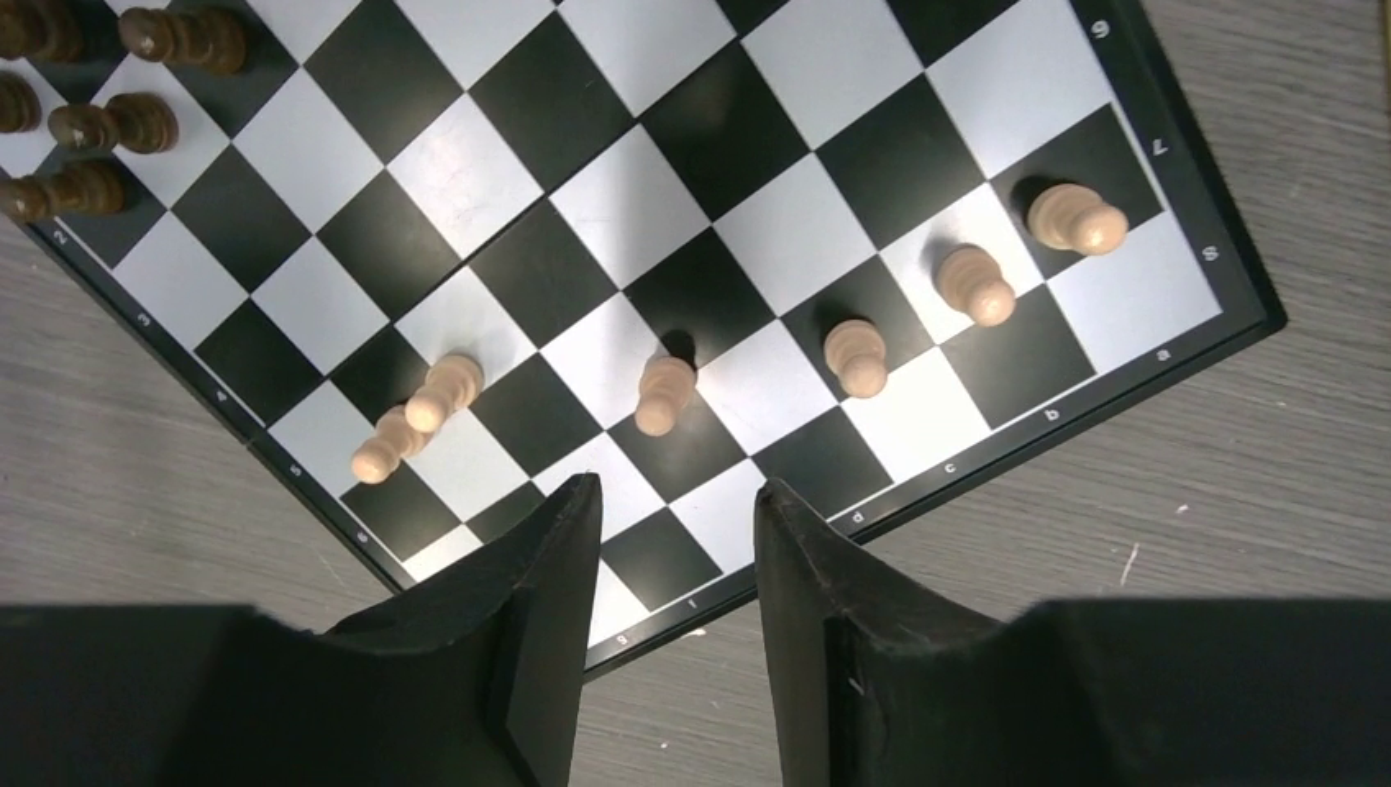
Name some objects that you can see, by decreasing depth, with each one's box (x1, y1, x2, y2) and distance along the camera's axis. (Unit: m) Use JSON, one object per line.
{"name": "light wooden chess pawn", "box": [351, 407, 430, 484], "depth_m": 0.211}
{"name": "light wooden chess pawn", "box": [405, 354, 486, 433], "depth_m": 0.205}
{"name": "black and white chessboard", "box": [5, 0, 1284, 671], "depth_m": 0.202}
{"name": "dark brown chess pawn", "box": [0, 161, 125, 223], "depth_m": 0.195}
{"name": "light wooden chess pawn", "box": [635, 356, 697, 438], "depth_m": 0.194}
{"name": "dark brown chess pawn", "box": [48, 93, 179, 154], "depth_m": 0.186}
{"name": "light wooden chess pawn", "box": [823, 320, 887, 398], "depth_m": 0.182}
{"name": "light wooden chess pawn", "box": [935, 244, 1017, 326], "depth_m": 0.169}
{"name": "light wooden chess pawn", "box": [1027, 184, 1129, 256], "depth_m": 0.161}

